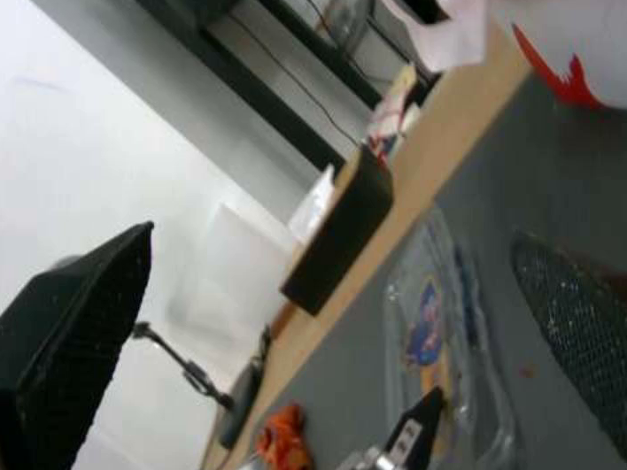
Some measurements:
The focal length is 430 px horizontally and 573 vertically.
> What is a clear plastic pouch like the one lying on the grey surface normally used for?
Holding and protecting small items
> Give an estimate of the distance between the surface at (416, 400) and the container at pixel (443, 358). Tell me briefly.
Straight line: 1.5 inches.
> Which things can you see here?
I can see a clear plastic package, a crumpled orange item, a dark box with something white by it, a red-and-white item, a black stand-like object, and dark gripper parts.
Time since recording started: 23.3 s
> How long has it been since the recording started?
It has been 23.3 seconds since the recording started.
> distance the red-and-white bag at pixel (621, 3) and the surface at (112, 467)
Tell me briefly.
~59.8 inches
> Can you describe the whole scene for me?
This is a tilted, slightly blurry view across a grey work surface with a light wood-coloured strip along its far side. A clear plastic package, a crumpled orange item and a dark box sit around it, with a pale wall behind. Dark gripper parts show at the edges of the view.
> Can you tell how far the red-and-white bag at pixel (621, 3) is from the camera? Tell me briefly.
Around 7.8 inches.
